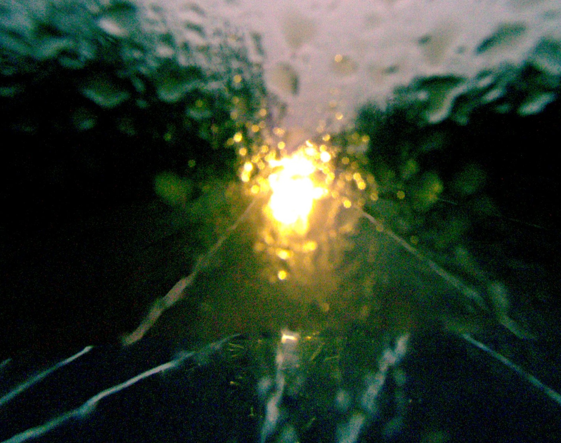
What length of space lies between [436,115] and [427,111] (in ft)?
25.6

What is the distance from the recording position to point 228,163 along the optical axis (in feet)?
156

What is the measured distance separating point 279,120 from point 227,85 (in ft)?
31.2

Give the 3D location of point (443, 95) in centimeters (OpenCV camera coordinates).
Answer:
(1677, -1273, 3286)

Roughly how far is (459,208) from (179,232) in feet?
27.9

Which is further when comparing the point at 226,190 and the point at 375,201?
the point at 226,190

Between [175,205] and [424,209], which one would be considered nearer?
[424,209]

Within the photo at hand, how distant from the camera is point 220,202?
46.7 ft

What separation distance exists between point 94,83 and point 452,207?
1999 centimetres

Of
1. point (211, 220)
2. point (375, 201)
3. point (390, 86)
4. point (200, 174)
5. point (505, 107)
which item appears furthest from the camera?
point (390, 86)

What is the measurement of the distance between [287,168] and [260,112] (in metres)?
22.5

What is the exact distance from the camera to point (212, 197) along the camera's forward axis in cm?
1594

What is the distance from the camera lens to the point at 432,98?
3579 centimetres

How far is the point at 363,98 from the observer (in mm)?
58471

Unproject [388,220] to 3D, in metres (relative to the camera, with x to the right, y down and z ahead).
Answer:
(2.85, -0.02, 9.03)

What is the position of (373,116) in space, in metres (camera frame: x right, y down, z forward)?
(16.55, -18.67, 58.33)

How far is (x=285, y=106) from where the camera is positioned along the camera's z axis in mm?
46742

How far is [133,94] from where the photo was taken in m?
18.1

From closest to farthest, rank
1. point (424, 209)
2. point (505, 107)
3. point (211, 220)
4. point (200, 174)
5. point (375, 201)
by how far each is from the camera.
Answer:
point (211, 220) → point (424, 209) → point (375, 201) → point (505, 107) → point (200, 174)

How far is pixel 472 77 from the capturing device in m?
29.0

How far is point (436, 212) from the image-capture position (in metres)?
10.0

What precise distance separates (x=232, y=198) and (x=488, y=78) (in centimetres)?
2441

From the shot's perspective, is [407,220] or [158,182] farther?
[158,182]
